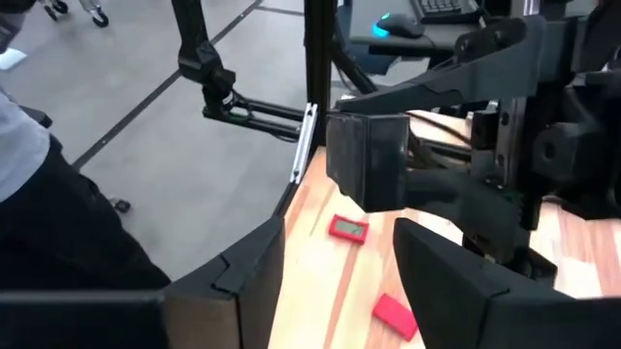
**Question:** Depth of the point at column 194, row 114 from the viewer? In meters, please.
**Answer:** 2.16 m.

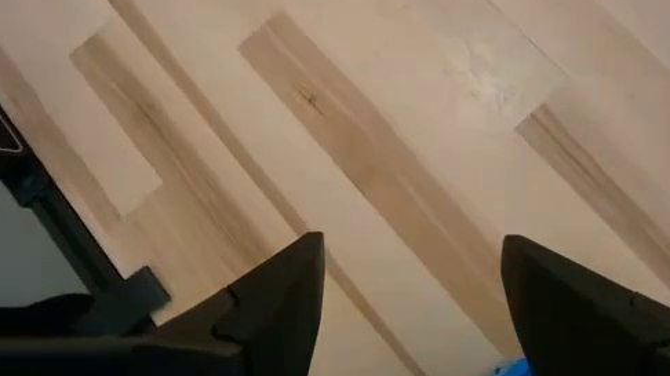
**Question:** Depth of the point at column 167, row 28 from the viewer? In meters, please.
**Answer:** 0.29 m.

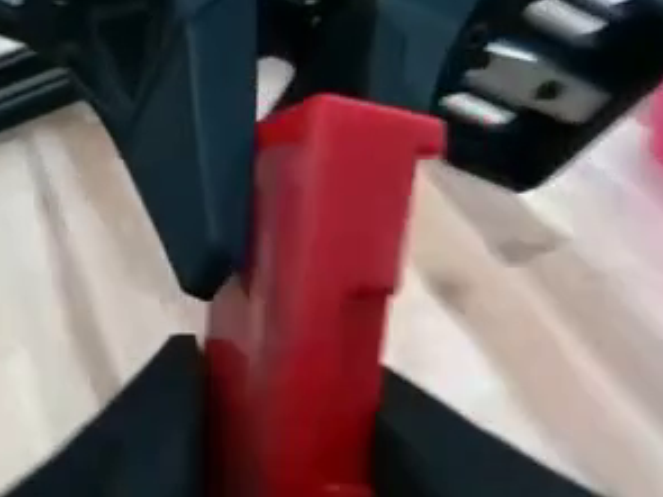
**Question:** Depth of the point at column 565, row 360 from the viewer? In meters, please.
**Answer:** 0.39 m.

